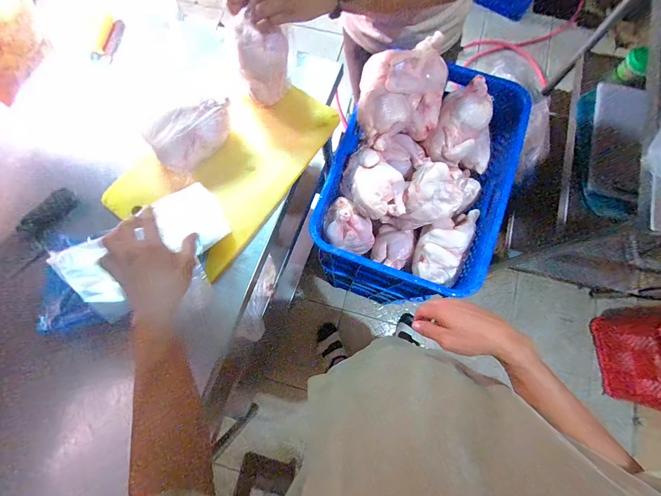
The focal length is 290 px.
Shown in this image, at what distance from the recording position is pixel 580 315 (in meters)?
1.397

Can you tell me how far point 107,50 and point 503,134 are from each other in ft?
3.206

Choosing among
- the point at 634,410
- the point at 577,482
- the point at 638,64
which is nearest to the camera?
the point at 577,482

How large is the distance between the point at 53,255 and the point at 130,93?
443mm

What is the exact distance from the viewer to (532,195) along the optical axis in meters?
1.209

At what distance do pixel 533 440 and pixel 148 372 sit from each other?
416 mm

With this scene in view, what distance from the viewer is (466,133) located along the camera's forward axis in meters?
0.639

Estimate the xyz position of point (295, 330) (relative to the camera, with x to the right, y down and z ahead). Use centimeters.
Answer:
(-16.5, 39.1, 136.9)

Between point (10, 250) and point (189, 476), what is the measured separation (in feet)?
1.925

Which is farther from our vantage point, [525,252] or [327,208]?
[525,252]

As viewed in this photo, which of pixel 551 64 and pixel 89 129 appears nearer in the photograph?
pixel 89 129

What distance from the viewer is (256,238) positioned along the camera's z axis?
1.920 ft

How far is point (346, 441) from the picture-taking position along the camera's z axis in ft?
0.989

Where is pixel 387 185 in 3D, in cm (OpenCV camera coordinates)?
(11.4, -12.6, 58.0)

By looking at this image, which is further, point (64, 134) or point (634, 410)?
point (634, 410)

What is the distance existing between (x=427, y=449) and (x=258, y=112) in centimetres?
64.9

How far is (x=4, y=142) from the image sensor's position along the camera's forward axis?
2.182ft

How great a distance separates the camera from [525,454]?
24.8 centimetres

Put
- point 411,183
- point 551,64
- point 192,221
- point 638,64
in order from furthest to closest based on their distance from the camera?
1. point 551,64
2. point 638,64
3. point 411,183
4. point 192,221

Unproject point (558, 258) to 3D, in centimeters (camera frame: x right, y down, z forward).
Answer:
(98.4, 4.5, 123.6)

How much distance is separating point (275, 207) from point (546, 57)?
211.1 cm

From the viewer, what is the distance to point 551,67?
5.597 ft

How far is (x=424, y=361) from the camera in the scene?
1.529ft
